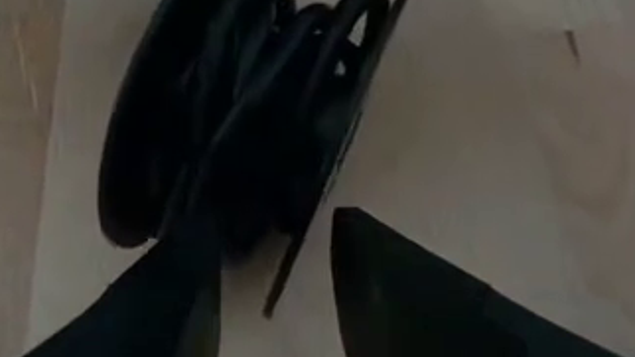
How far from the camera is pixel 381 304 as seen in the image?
0.283 feet

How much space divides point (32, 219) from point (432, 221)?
0.098 metres

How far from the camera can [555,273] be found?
16.1 centimetres

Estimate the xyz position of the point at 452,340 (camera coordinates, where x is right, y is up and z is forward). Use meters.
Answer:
(0.013, -0.016, 0.069)

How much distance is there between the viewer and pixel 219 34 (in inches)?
4.11

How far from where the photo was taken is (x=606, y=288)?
160 mm

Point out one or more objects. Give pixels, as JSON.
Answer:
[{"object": "cord", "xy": [211, 103]}]

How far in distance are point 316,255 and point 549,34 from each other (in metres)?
0.101

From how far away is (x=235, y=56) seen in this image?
0.106 m

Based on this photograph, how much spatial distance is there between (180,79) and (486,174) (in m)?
0.096

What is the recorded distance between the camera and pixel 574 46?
19.6 centimetres

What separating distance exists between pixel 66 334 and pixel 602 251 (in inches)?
5.40

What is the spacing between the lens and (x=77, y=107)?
0.168m

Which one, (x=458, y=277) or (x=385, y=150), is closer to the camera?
(x=458, y=277)

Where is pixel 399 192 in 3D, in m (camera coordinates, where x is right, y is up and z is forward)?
(0.020, -0.003, 0.166)

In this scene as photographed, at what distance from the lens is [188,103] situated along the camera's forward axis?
10.3cm

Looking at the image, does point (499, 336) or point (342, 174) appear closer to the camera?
point (499, 336)

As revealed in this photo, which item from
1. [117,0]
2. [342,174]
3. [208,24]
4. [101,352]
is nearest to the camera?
[101,352]
